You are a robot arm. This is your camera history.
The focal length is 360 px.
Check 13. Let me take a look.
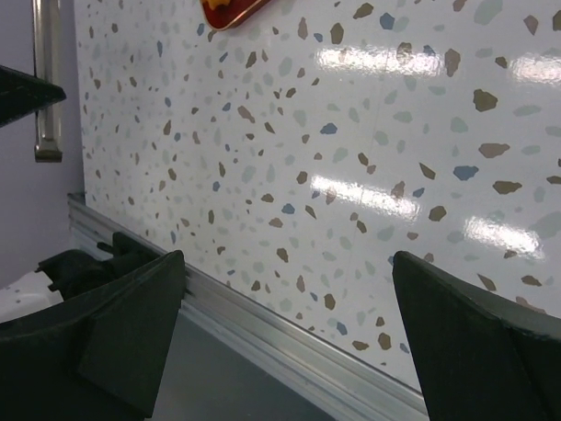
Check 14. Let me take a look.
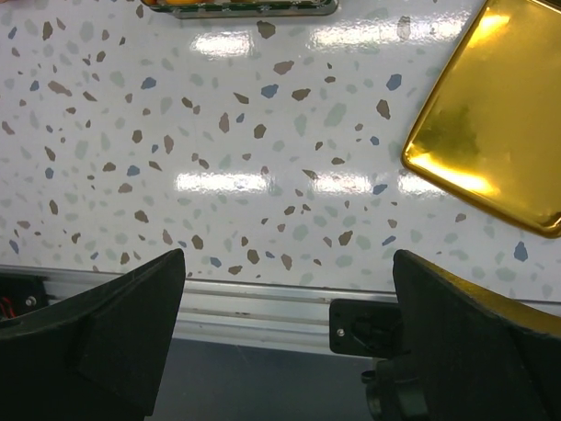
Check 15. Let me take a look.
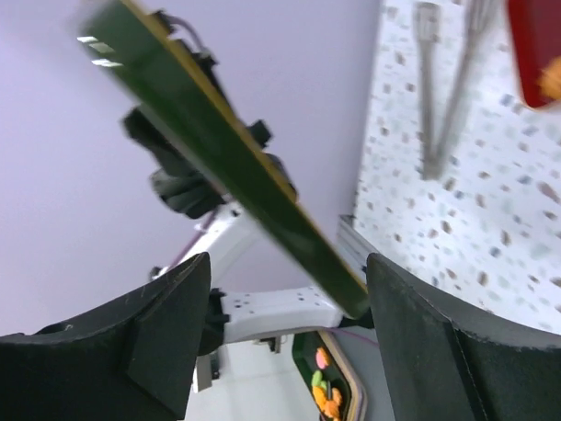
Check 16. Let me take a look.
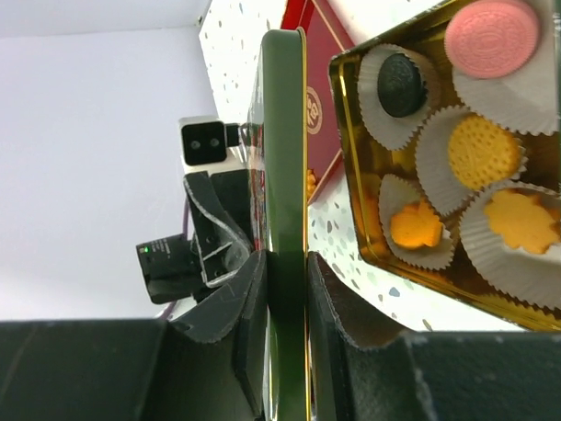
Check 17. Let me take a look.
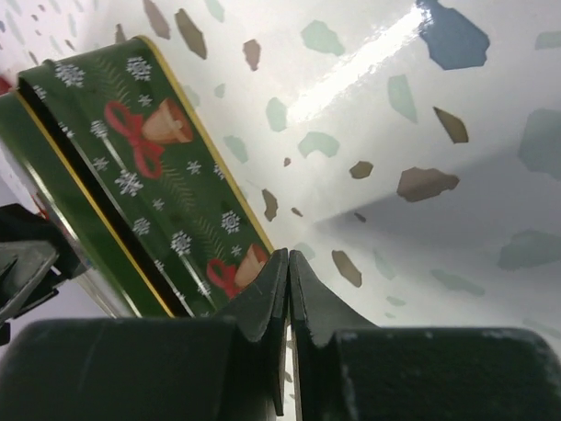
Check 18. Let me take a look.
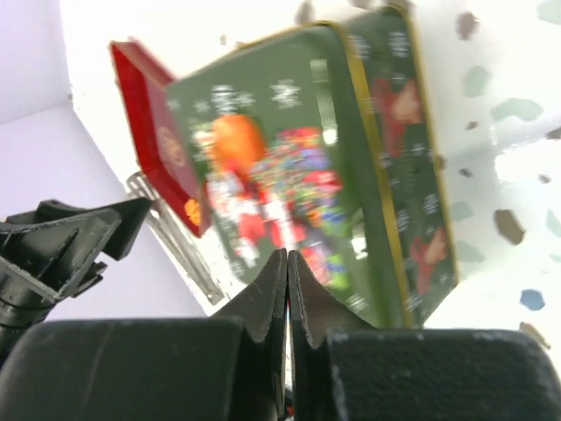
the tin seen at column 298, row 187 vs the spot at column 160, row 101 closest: tin seen at column 298, row 187
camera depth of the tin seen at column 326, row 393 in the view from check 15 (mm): 942
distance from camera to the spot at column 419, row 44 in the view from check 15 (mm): 597
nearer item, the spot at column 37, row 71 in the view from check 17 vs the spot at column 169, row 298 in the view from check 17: spot at column 37, row 71 in the view from check 17
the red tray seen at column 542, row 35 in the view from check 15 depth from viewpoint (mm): 394
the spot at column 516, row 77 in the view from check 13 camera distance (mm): 258
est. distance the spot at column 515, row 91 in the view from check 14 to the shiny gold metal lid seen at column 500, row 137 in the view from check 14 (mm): 41
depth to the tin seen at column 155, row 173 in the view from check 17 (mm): 161
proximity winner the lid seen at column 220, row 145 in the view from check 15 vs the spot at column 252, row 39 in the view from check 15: lid seen at column 220, row 145 in the view from check 15
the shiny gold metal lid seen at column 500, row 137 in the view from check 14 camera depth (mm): 327
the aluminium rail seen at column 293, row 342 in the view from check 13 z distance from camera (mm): 442
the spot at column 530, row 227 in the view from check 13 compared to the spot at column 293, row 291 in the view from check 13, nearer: spot at column 530, row 227 in the view from check 13
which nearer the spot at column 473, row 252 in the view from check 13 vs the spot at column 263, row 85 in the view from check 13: spot at column 473, row 252 in the view from check 13
